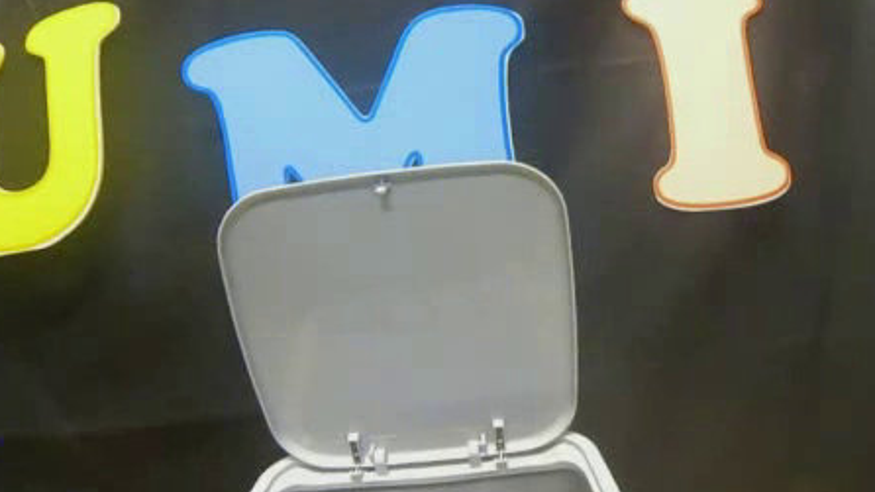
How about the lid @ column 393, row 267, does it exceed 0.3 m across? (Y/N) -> N.
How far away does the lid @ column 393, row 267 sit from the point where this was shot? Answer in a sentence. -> Relative to the camera, the lid @ column 393, row 267 sits at a depth of 0.335 m.
